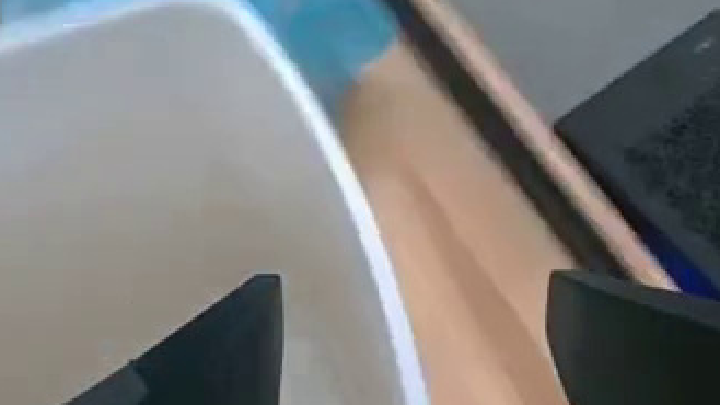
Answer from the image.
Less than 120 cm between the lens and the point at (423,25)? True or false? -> True
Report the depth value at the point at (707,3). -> 147.0 cm
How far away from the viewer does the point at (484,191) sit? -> 48.7 cm
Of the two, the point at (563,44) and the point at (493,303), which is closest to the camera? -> The point at (493,303)
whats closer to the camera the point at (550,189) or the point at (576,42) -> The point at (550,189)
